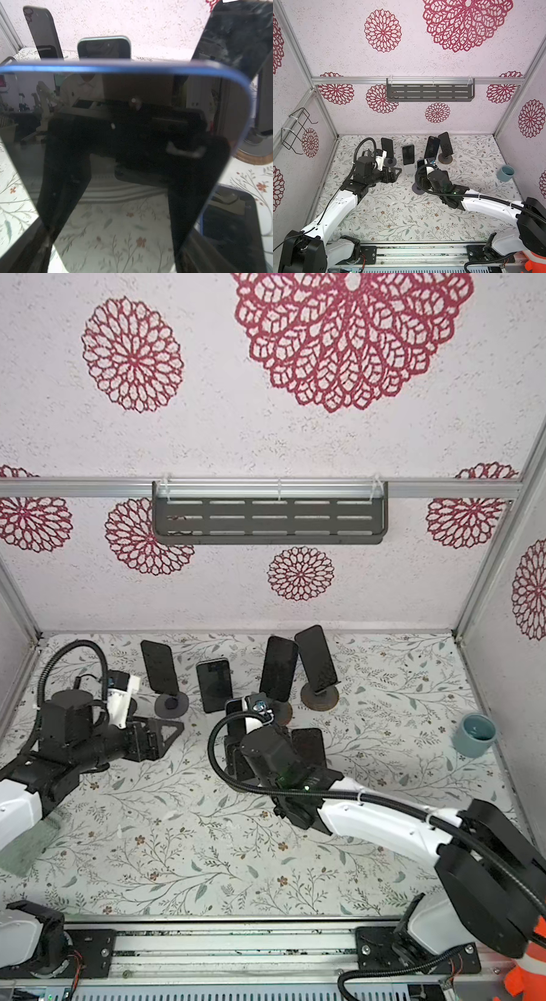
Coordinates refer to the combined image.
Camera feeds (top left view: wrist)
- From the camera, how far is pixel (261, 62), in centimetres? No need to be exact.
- The depth is 18 centimetres.
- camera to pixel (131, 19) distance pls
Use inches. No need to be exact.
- 17 inches from the camera.
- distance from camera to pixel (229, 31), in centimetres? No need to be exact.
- I'd say 18 centimetres.
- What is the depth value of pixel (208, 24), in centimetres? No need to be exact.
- Approximately 19 centimetres.
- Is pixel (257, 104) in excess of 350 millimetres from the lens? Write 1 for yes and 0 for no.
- 0
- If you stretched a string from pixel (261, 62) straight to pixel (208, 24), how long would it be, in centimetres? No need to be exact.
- Somewhere around 7 centimetres.
